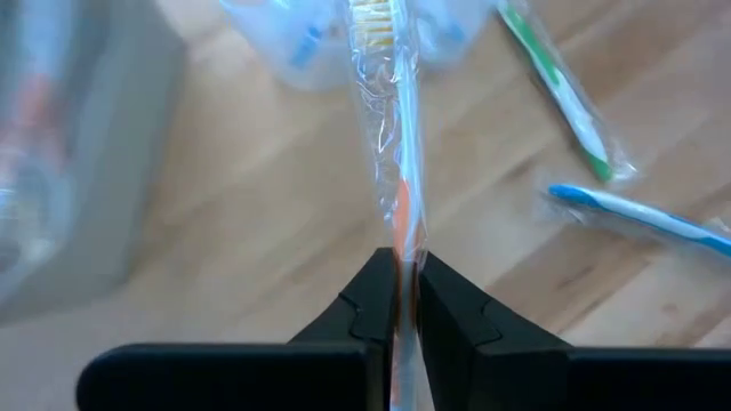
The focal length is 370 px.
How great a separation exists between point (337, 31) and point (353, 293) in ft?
0.59

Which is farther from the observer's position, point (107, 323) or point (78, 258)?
point (107, 323)

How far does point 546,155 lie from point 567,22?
0.291ft

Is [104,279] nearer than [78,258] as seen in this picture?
No

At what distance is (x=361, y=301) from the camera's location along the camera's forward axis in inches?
2.85

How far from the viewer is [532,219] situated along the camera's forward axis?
0.21 metres

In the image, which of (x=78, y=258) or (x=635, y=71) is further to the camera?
(x=635, y=71)

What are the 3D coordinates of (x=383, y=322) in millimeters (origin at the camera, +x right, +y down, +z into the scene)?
(3, 20, 65)

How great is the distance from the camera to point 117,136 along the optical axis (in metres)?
0.18

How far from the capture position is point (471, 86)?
0.22 meters

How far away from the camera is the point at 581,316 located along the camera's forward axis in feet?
0.65

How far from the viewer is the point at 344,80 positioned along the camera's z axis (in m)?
0.22

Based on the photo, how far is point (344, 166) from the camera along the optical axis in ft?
0.71

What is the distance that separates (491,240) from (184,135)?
0.624ft

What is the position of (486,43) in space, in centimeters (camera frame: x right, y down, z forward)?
(7.3, -10.1, 22.6)

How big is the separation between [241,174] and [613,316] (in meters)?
0.22

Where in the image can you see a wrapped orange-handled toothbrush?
[399, 171]

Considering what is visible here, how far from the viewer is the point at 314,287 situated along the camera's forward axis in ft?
0.67
